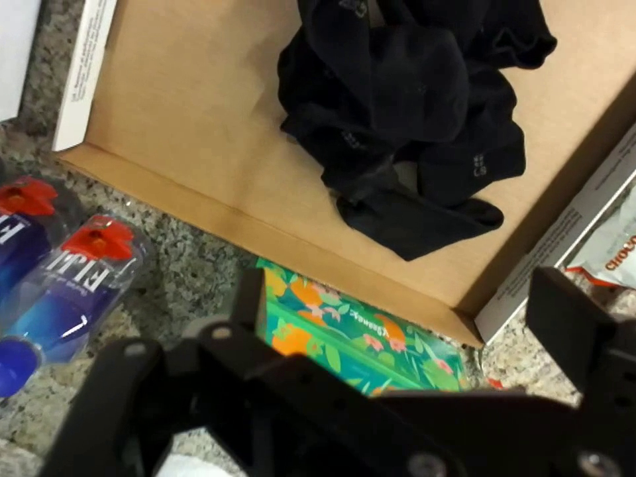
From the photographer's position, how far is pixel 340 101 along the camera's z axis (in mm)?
327

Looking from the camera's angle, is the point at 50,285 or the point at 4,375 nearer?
the point at 4,375

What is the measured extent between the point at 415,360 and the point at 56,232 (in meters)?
0.311

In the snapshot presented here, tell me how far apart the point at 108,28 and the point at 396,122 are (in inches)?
9.01

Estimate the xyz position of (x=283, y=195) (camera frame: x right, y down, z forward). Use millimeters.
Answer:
(-30, -37, 415)

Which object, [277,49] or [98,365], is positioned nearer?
[98,365]

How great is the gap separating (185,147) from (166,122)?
0.024 m

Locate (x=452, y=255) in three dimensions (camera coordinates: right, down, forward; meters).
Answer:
(0.118, 0.015, 0.430)

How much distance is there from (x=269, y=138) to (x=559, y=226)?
0.800 ft

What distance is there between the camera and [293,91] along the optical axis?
0.345m

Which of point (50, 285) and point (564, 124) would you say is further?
point (564, 124)

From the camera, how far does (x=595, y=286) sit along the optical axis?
0.443m

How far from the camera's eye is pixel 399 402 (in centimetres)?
9.5

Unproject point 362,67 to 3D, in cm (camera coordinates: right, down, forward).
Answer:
(2.8, -10.9, 31.1)

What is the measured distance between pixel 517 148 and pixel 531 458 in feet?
1.055

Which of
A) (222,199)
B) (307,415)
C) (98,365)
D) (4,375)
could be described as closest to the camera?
(307,415)

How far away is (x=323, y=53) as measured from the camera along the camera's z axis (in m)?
0.309

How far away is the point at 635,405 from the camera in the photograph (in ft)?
0.277

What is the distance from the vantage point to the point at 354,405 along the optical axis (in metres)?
0.084

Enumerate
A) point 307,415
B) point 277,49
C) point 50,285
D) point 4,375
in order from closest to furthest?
point 307,415 → point 4,375 → point 50,285 → point 277,49

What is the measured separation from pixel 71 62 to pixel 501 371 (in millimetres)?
463

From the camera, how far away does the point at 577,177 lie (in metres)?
0.394

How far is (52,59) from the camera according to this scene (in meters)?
0.379
